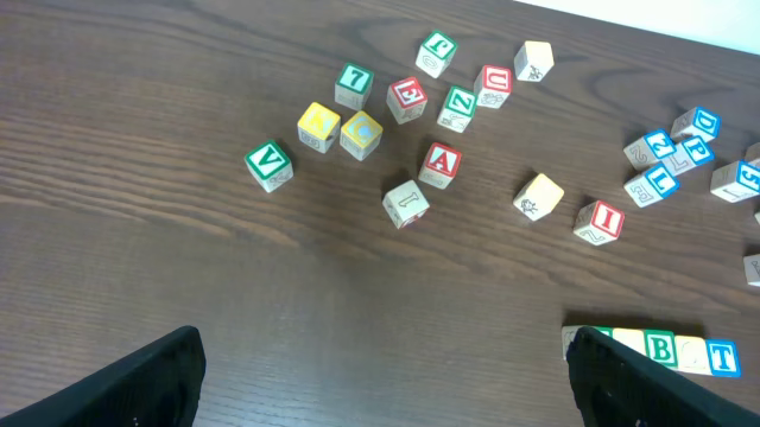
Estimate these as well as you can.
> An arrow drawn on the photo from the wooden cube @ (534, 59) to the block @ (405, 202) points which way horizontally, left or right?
left
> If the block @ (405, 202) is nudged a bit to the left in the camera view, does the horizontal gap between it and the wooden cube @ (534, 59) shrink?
no
